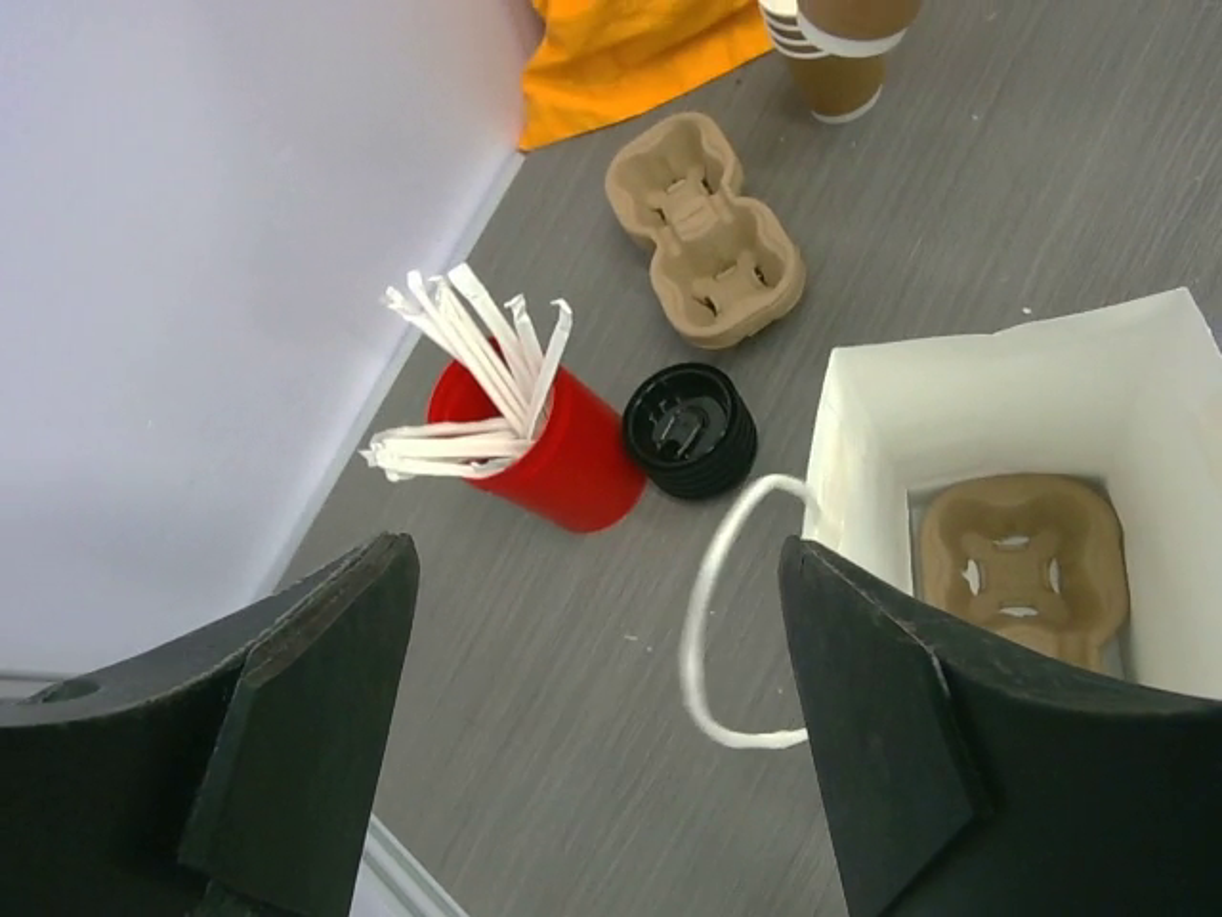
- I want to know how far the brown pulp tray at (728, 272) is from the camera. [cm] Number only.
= 60.4
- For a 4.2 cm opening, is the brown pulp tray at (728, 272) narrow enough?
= No.
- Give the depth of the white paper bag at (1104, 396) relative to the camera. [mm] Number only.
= 312
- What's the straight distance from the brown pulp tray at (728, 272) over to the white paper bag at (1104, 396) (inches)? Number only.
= 13.3
